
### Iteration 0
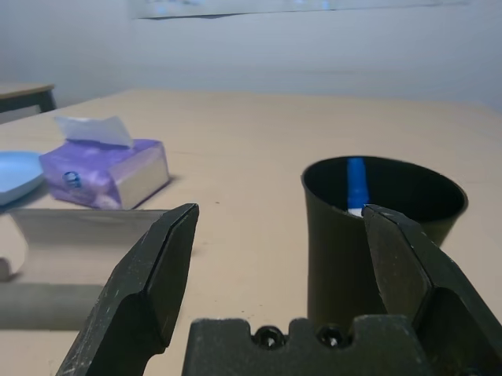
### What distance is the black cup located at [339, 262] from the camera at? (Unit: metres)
0.159 meters

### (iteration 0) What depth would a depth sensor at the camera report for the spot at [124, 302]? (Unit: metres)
0.073 meters

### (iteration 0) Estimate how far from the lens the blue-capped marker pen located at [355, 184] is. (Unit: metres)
0.199 meters


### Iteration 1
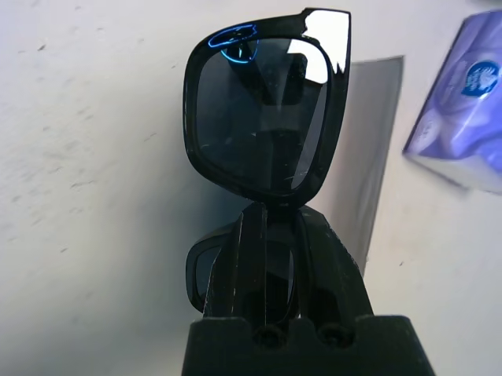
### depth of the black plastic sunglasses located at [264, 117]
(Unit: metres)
0.110 meters

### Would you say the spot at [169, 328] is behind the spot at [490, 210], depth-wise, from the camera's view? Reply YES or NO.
NO

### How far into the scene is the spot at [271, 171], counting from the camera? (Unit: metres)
0.115 meters


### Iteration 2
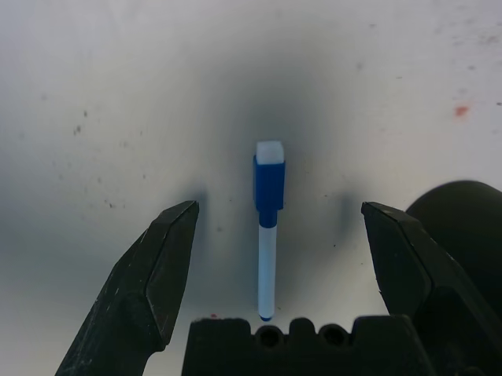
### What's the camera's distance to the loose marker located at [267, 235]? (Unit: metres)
0.144 meters

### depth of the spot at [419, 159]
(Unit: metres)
0.142 meters

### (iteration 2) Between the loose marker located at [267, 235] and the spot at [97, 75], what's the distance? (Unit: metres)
0.095 meters

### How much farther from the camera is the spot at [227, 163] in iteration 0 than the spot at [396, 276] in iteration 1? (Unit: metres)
0.198 meters

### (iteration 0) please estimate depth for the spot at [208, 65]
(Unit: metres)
1.434 meters

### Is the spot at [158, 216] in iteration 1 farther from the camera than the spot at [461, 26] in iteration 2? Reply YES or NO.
YES

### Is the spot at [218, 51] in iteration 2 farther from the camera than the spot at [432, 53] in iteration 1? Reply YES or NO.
NO

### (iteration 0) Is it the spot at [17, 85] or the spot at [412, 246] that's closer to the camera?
the spot at [412, 246]

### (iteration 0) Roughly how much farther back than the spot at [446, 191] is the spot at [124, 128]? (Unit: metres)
0.180 meters

